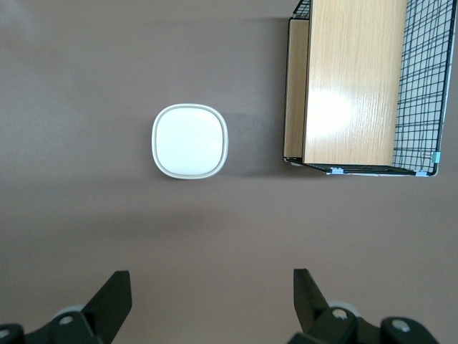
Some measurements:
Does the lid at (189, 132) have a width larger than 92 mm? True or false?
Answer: true
